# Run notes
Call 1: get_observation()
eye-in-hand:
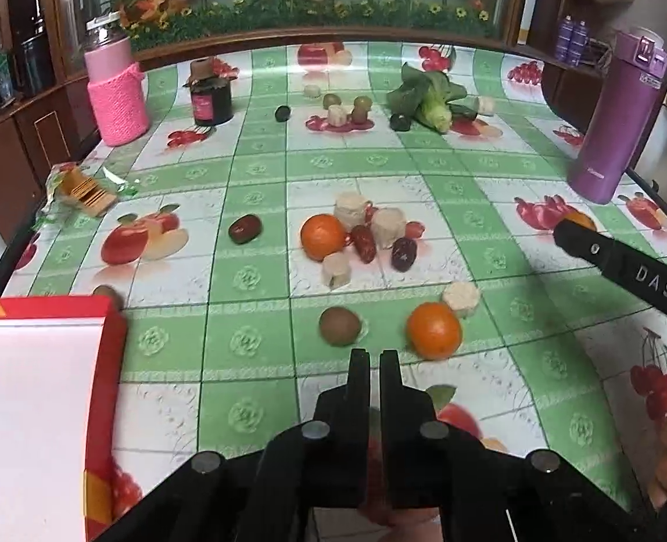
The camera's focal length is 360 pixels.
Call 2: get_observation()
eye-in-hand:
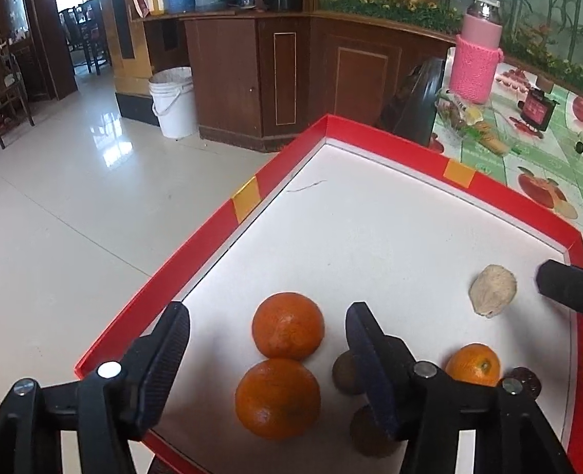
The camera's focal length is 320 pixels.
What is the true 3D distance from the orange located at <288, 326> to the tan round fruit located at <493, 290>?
approx. 12.2 cm

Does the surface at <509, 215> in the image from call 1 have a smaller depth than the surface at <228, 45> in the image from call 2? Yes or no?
yes

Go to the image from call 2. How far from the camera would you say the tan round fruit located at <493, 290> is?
approx. 15.6 cm

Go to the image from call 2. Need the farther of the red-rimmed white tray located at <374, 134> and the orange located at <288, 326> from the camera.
the red-rimmed white tray

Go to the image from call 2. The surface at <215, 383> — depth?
approx. 13.6 cm

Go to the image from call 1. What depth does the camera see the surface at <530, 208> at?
approx. 31.7 cm

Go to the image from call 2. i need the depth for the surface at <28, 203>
approx. 132.0 cm

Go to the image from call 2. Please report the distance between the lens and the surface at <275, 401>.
approx. 10.5 cm

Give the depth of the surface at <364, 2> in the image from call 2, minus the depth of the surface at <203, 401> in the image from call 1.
86.9 cm

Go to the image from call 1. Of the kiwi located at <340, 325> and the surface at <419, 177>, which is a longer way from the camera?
the surface at <419, 177>

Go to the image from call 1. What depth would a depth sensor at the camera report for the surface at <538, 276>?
approx. 25.4 cm

